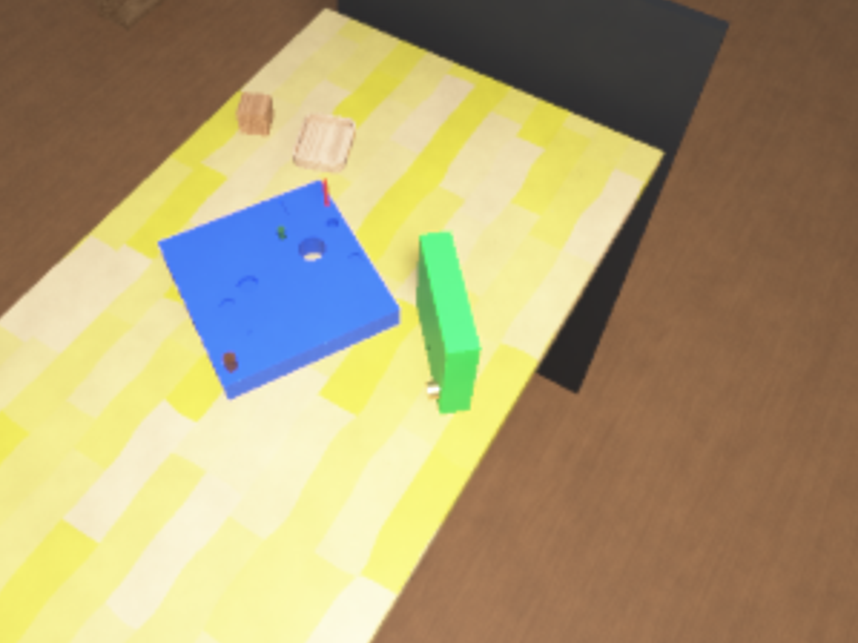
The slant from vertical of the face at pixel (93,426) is 90 deg.
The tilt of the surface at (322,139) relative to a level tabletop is 1 deg.
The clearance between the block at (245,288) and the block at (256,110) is 5 in.
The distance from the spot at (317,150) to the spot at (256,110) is 4 in.
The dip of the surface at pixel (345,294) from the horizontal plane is 0 deg.
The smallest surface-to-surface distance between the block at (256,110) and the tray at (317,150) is 2 in.
